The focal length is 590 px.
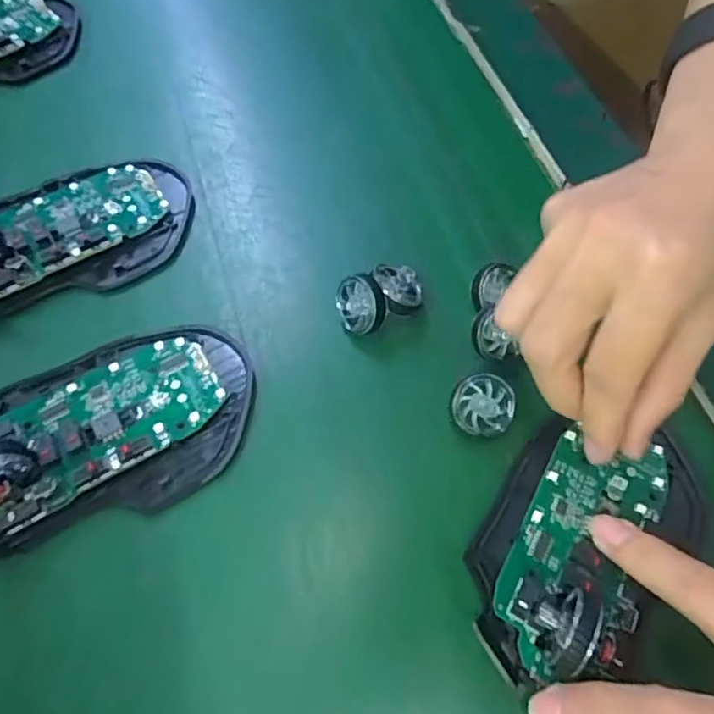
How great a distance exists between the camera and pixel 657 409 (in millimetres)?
212

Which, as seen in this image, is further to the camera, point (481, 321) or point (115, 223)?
point (115, 223)

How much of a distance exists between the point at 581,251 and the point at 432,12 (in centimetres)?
27.4

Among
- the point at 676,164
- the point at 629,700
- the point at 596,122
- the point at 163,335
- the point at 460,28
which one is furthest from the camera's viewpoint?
the point at 460,28

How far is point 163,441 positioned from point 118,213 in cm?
12.2

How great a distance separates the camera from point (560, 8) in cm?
57.7

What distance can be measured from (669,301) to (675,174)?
0.06 metres

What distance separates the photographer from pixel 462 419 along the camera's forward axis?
24.0 cm

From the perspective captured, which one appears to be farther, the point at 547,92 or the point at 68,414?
the point at 547,92

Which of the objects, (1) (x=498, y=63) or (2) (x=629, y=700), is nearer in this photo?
(2) (x=629, y=700)

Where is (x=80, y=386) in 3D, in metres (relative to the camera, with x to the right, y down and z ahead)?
(-0.111, 0.011, 0.249)

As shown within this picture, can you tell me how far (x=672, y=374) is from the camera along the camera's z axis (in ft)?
0.68

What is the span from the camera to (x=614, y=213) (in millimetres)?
189

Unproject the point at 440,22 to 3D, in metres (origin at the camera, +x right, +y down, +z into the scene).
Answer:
(0.057, -0.223, 0.372)

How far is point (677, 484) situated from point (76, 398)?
245 millimetres

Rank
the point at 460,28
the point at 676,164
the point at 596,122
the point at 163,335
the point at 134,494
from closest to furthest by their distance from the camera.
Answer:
the point at 676,164 < the point at 134,494 < the point at 163,335 < the point at 596,122 < the point at 460,28

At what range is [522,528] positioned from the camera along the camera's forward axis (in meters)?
0.22

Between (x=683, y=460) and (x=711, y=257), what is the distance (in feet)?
0.33

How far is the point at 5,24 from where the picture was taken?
0.36 meters

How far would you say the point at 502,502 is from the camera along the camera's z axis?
22.9 cm

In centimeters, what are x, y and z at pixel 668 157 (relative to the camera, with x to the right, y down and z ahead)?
(11.9, -7.6, 21.0)

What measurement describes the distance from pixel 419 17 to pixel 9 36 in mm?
252

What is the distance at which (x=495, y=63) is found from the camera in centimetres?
34.4
